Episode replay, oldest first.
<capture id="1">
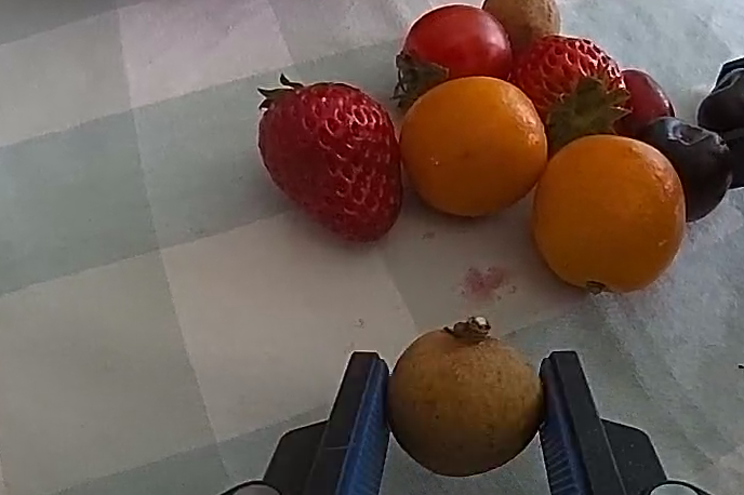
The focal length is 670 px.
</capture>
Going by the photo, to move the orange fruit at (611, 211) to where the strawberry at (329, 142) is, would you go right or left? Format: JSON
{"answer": "left"}
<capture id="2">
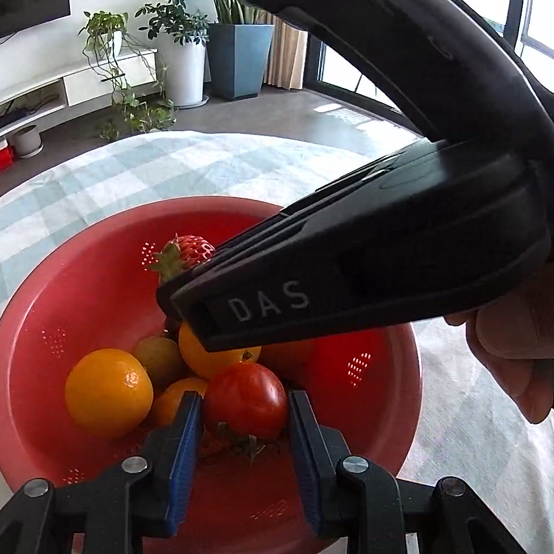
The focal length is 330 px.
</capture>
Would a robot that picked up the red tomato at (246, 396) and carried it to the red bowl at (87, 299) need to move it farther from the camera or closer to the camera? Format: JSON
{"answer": "farther"}
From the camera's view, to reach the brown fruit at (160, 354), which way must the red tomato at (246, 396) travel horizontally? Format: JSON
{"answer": "left"}
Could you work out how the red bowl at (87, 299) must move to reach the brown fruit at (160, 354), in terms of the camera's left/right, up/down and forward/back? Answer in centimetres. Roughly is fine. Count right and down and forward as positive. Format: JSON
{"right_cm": 5, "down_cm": 3, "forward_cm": -1}
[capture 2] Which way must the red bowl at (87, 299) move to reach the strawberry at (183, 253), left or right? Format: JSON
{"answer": "right"}
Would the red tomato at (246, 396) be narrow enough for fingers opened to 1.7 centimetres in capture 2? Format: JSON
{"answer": false}
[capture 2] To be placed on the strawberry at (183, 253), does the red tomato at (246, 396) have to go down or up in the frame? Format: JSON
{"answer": "up"}
